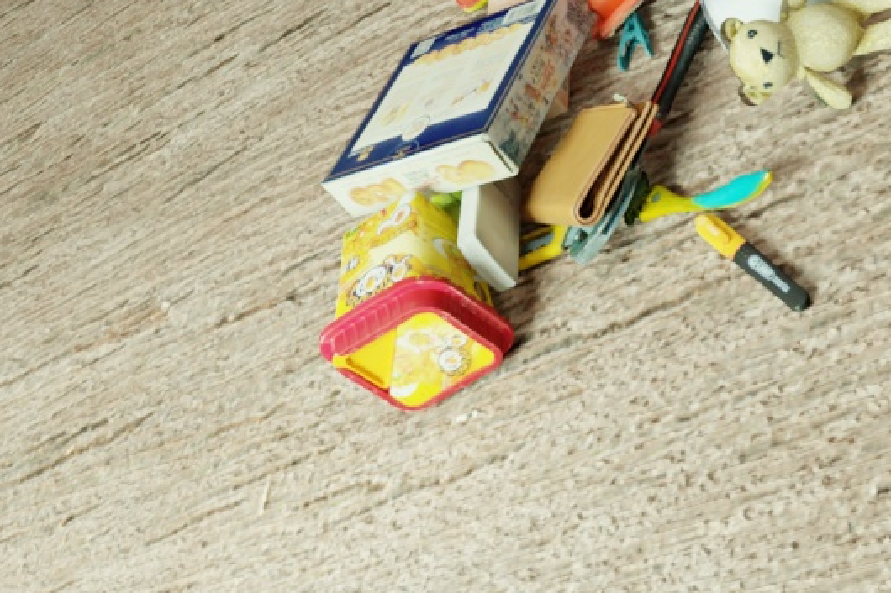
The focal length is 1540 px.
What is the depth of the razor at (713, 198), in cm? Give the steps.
Edges: (643, 203), (772, 182)
True span across the line of sight ≈ 9.2 cm
Span in the image = √((772 − 643)² + (203 − 182)²) = 131 px
Depth = focal length × true span ÷ span in the image = 1540 × 9.2 ÷ 131 = 108.2 cm
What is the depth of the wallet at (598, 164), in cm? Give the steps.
Edges: (624, 102), (553, 226)
True span across the line of sight ≈ 10.6 cm
Span in the image = √((624 − 553)² + (226 − 102)²) = 143 px
Depth = focal length × true span ÷ span in the image = 1540 × 10.6 ÷ 143 = 114.2 cm
